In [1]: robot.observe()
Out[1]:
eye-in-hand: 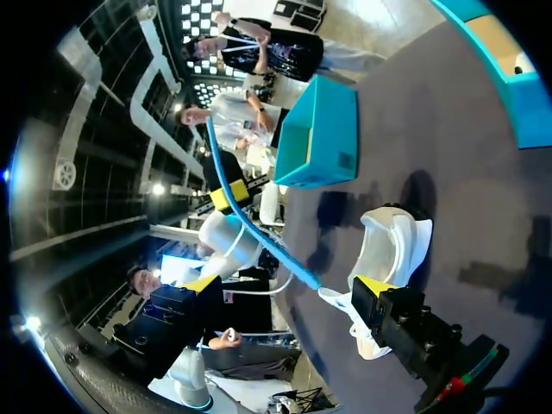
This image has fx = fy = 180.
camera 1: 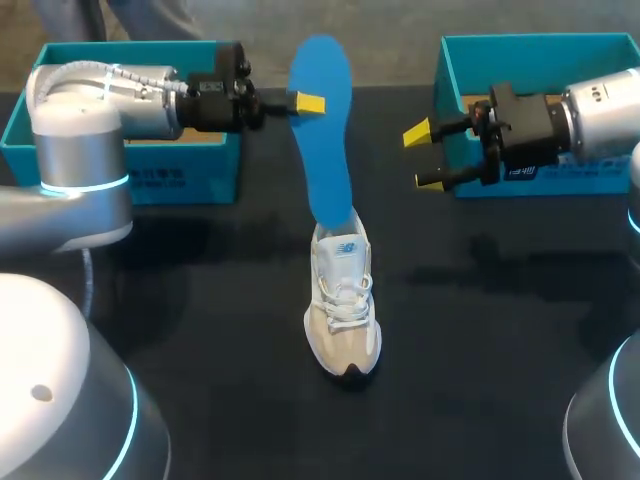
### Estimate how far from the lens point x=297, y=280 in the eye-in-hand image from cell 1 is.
Maybe 0.74m.

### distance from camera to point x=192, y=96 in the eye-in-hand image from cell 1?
About 5.61m.

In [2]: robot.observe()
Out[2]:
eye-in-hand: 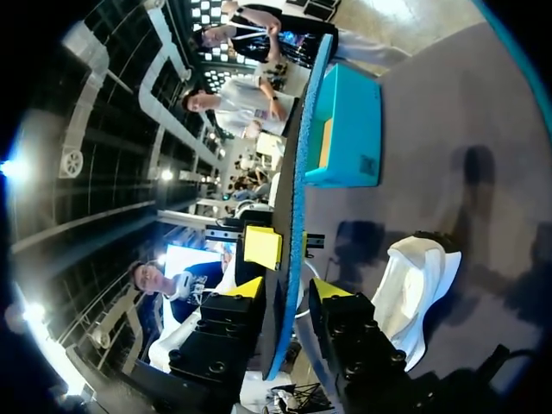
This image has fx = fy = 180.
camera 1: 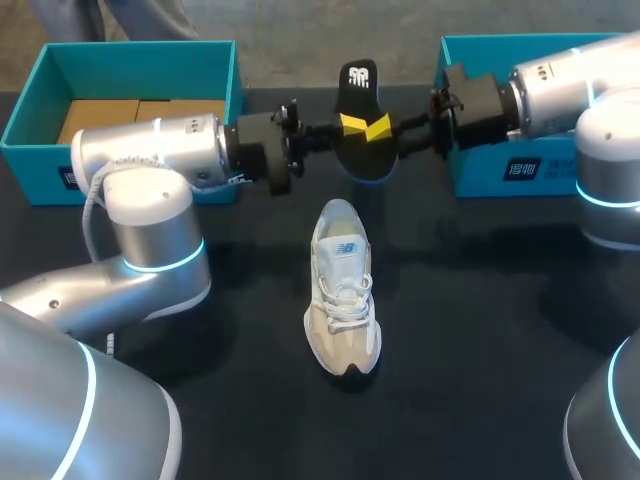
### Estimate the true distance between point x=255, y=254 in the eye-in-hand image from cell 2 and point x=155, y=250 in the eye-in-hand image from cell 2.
Just about 6.97m.

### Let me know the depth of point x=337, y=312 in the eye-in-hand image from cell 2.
0.07m.

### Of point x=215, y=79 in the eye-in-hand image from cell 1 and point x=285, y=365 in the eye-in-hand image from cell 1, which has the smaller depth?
That's point x=285, y=365 in the eye-in-hand image from cell 1.

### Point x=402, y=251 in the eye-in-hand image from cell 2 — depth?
Around 0.18m.

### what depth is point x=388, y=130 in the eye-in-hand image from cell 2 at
Around 0.35m.

